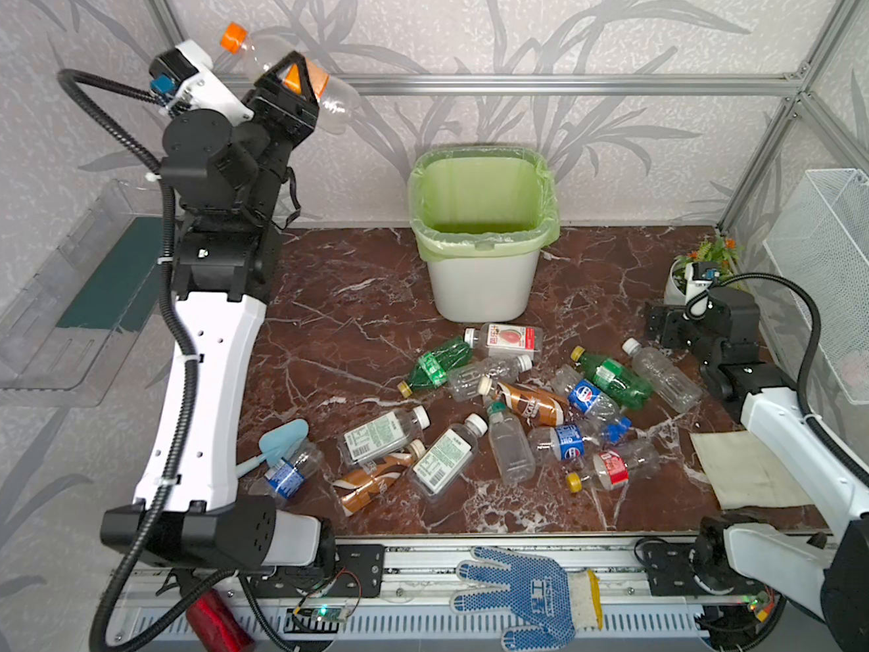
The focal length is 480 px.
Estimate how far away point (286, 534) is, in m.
0.568
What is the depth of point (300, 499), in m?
0.831
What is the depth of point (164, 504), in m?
0.378
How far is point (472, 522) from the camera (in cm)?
80.1
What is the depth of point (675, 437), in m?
0.895
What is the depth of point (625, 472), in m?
0.794
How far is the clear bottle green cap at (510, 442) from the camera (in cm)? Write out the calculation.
Edge pixels: (497, 400), (524, 483)
True size ≈ 14.5 cm
Size in the image = sqrt((524 - 497)^2 + (483 - 400)^2) = 87 px
Depth = focal length * true size / size in the image = 480 * 14.5 / 87 = 80.0 cm
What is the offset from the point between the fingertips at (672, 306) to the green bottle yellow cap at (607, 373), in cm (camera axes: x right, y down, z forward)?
-10.4, 13.1, 5.1
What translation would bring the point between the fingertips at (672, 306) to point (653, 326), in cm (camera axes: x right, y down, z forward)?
-6.2, 2.6, -7.4
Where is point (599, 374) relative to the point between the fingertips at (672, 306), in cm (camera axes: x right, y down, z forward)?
-11.8, 13.4, 5.3
